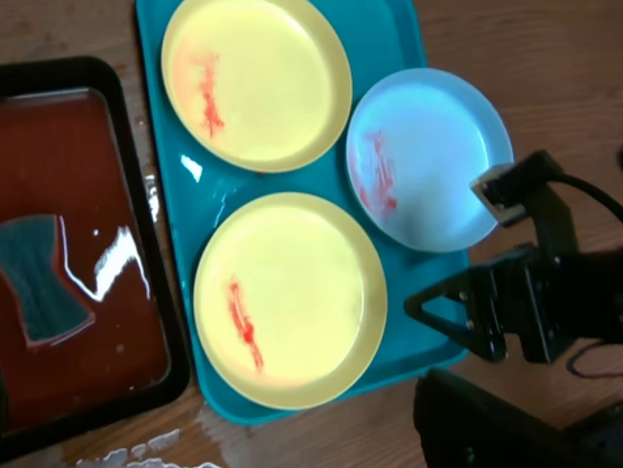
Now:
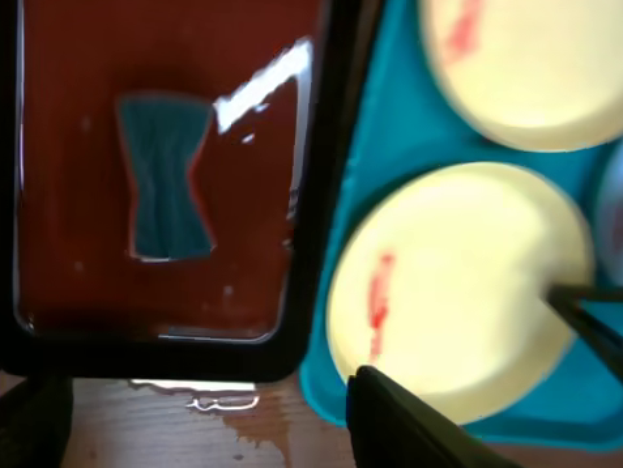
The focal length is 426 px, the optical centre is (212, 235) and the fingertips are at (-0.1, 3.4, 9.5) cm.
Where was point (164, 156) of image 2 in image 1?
[28, 261]
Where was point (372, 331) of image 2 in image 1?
[249, 346]
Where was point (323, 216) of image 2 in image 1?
[167, 269]
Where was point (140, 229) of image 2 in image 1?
[28, 320]
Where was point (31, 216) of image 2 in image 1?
out of view
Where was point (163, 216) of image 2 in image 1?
[42, 304]
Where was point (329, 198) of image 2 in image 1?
[166, 254]
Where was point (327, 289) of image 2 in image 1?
[195, 325]
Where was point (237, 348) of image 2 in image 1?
[144, 392]
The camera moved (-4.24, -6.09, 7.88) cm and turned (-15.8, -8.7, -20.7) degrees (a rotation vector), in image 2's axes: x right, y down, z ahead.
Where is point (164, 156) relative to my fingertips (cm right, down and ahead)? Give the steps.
In image 1: (28, 261)
Lens distortion: small
Corrected for the turn = (28, 261) rotated by (15.8, 8.7, 20.7) degrees = (117, 91)
Shift in y = 91 - 156 = -65 px
Pixels from centre = 91 - 235 = -144 px
Depth = (focal length * move down - pixels from centre * move ahead) / shift = (426 * (-6.09) - (-144) * 7.88) / (-65) = (-2594.34 - (-1134.72)) / (-65) = -1459.62 / (-65) = 22.5 cm
Right of the camera = (x - centre x) * depth / focal length = (164 - 212) * 22.5 / 426 = -2.5 cm
Down from the camera = (y - centre y) * depth / focal length = (156 - 235) * 22.5 / 426 = -4.2 cm
Offset = (right, down, depth) - fingertips = (-2.5, -4.2, 22.5) - (-0.1, 3.4, 9.5) = (-2.4, -7.6, 13.0) cm
Between the fingers? no
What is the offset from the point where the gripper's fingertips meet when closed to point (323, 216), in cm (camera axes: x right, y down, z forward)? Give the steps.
In image 1: (167, 269)
Lens distortion: small
Corrected for the turn = (167, 269) rotated by (15.8, 8.7, 20.7) degrees = (243, 146)
Shift in x = 243 - 323 = -80 px
Pixels from centre = 243 - 212 = 31 px
Depth = (focal length * move right - pixels from centre * move ahead) / shift = (426 * (-4.24) - 31 * 7.88) / (-80) = (-1806.24 - 244.28) / (-80) = -2050.52 / (-80) = 25.6 cm
Right of the camera = (x - centre x) * depth / focal length = (323 - 212) * 25.6 / 426 = 6.7 cm
Down from the camera = (y - centre y) * depth / focal length = (216 - 235) * 25.6 / 426 = -1.1 cm
Offset = (right, down, depth) - fingertips = (6.7, -1.1, 25.6) - (-0.1, 3.4, 9.5) = (6.8, -4.5, 16.1) cm
Between the fingers? no
